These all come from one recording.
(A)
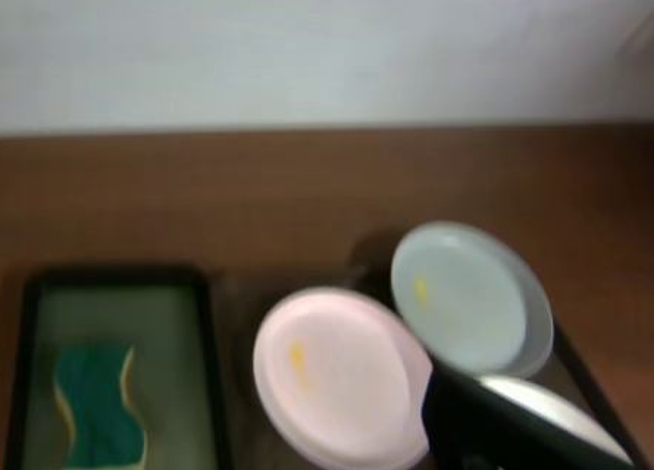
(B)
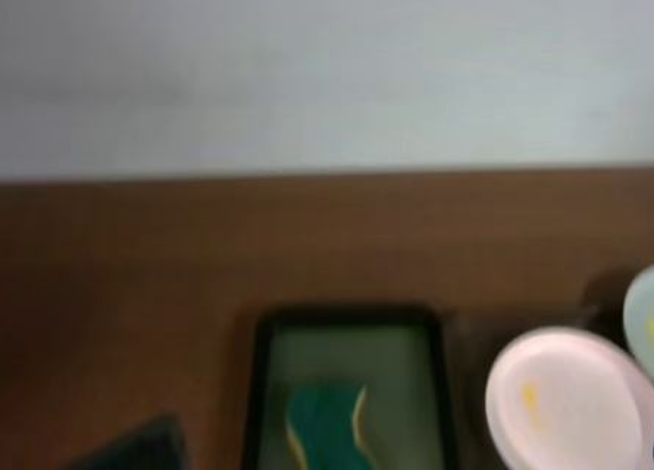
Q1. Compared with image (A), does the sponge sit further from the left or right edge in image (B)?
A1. left

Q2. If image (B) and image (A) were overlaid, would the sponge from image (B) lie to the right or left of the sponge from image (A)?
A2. right

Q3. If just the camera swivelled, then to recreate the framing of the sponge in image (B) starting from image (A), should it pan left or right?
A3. left

